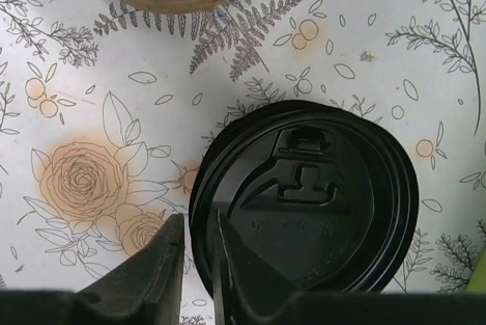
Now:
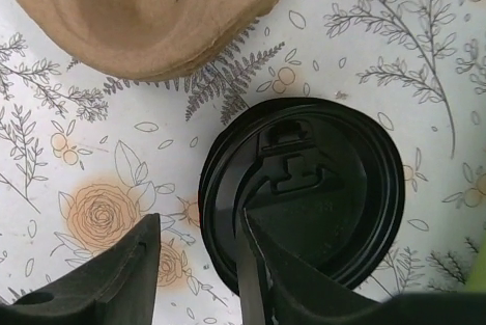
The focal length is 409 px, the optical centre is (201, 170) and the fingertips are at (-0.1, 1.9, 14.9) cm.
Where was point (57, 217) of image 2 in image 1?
[28, 179]
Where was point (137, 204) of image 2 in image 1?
[125, 167]
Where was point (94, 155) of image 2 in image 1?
[78, 107]
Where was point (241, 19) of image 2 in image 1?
out of view
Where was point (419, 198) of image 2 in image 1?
[435, 177]
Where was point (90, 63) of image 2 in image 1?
out of view
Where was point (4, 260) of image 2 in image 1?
out of view
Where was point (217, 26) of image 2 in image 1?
out of view
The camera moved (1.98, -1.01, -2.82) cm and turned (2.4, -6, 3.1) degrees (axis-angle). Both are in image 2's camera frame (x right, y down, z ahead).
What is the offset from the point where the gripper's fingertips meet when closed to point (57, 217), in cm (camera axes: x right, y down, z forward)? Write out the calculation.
Match in image 1: (28, 179)
Lens distortion: small
Corrected for the turn = (28, 179) rotated by (-2.4, 6, -3.1) degrees = (77, 203)
Parallax in x = 77 - 57 = 20 px
Pixels from centre = 77 - 201 = -124 px
Depth = (focal length * move right - pixels from centre * move ahead) / parallax = (409 * 1.98 - (-124) * (-2.82)) / 20 = (809.82 - 349.68) / 20 = 460.14 / 20 = 23.0 cm
Right of the camera = (x - centre x) * depth / focal length = (57 - 201) * 23.0 / 409 = -8.1 cm
Down from the camera = (y - centre y) * depth / focal length = (217 - 170) * 23.0 / 409 = 2.6 cm
Offset = (right, down, depth) - fingertips = (-8.1, 2.6, 23.0) - (-0.1, 1.9, 14.9) = (-8.0, 0.7, 8.1) cm
Would the fingertips close on that exact spot? no
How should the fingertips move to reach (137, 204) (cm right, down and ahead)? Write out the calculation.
Match in image 1: (125, 167)
Lens distortion: small
Corrected for the turn = (125, 167) rotated by (-2.4, 6, -3.1) degrees = (169, 187)
Parallax in x = 169 - 137 = 32 px
Pixels from centre = 169 - 201 = -32 px
Depth = (focal length * move right - pixels from centre * move ahead) / parallax = (409 * 1.98 - (-32) * (-2.82)) / 32 = (809.82 - 90.24) / 32 = 719.58 / 32 = 22.5 cm
Right of the camera = (x - centre x) * depth / focal length = (137 - 201) * 22.5 / 409 = -3.5 cm
Down from the camera = (y - centre y) * depth / focal length = (204 - 170) * 22.5 / 409 = 1.9 cm
Offset = (right, down, depth) - fingertips = (-3.5, 1.9, 22.5) - (-0.1, 1.9, 14.9) = (-3.4, 0.0, 7.6) cm
Would the fingertips close on that exact spot? no
